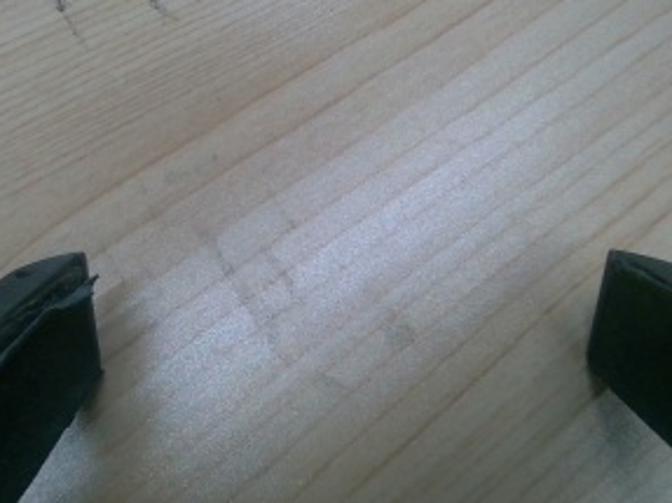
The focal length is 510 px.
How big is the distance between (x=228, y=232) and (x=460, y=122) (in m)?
0.058

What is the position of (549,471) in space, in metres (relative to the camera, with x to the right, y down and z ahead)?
(0.038, 0.040, 0.096)

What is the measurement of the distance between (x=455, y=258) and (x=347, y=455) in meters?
0.044

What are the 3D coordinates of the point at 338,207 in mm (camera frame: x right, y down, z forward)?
(0, -10, 109)

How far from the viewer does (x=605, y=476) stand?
96mm

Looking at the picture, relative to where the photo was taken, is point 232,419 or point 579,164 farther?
point 579,164

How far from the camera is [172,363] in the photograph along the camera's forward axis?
96 millimetres

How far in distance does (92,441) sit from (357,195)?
71 mm

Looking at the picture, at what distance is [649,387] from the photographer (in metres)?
0.079

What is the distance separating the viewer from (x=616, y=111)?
123mm

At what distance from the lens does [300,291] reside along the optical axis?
0.103 m

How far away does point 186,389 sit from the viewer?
0.095 metres

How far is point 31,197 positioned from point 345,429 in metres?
0.082

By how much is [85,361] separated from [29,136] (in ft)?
0.203

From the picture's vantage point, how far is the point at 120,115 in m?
0.113

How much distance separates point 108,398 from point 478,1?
12.7 cm

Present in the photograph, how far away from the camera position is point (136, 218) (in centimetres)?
10.5

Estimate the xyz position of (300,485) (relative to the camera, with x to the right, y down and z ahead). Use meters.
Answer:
(-0.006, 0.042, 0.091)

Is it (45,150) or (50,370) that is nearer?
(50,370)

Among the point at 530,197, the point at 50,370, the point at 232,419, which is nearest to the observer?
the point at 50,370

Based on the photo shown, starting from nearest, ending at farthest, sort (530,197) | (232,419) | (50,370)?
(50,370) → (232,419) → (530,197)

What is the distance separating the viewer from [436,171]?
4.49 inches

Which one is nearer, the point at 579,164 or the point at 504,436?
the point at 504,436
